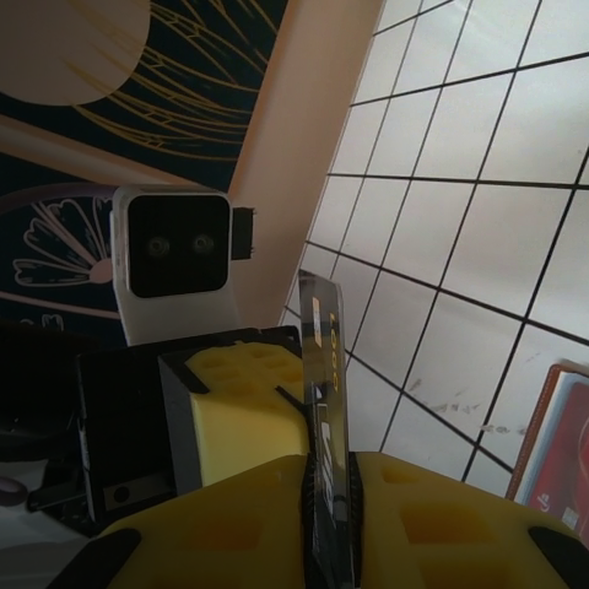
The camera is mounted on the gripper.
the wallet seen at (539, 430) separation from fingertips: 0.26 m
